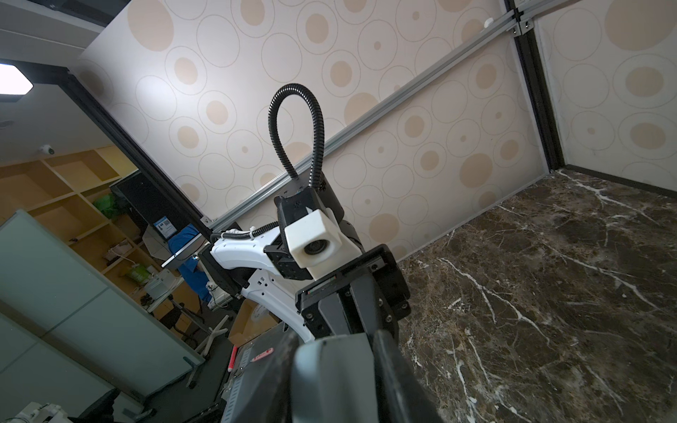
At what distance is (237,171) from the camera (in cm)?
71.6

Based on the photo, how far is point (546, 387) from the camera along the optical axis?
1.223 feet

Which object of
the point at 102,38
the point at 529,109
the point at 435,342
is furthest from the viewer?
the point at 529,109

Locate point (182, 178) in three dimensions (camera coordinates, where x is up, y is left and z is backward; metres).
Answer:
(0.087, 0.469, -0.711)

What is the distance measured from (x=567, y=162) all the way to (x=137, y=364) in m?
3.39

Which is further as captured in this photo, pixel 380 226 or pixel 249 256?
pixel 380 226

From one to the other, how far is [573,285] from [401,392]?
0.59 metres

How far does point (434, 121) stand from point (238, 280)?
65.5 centimetres

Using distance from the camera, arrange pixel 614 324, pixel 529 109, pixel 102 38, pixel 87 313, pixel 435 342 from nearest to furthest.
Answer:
pixel 614 324 < pixel 435 342 < pixel 102 38 < pixel 529 109 < pixel 87 313

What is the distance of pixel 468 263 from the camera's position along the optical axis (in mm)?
627

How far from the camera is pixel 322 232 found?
0.534ft

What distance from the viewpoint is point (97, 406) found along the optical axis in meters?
1.72

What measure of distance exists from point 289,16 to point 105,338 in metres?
2.93

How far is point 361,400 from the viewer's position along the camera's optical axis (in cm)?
7.9

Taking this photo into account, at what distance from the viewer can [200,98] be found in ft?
2.10

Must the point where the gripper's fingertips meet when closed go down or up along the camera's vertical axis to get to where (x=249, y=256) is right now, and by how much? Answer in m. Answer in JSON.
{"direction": "down", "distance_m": 0.024}

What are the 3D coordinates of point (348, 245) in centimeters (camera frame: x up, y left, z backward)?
(-3.1, -0.9, -21.5)

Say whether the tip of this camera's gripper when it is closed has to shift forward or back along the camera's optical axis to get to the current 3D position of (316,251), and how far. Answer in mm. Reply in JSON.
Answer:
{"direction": "forward", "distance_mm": 83}

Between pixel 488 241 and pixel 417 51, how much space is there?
0.52 metres

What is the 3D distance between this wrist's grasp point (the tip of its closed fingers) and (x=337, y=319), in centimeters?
10.4

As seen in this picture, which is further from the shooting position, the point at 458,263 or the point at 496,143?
the point at 496,143

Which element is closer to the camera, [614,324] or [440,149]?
[614,324]

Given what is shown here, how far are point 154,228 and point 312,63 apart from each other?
739mm

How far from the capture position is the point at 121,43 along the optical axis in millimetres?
586

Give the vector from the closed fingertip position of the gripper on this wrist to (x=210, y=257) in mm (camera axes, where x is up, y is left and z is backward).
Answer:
(-38, 248, -367)

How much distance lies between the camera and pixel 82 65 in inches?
23.48

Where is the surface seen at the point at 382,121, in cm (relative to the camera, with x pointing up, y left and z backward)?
(23.9, -12.7, -68.9)
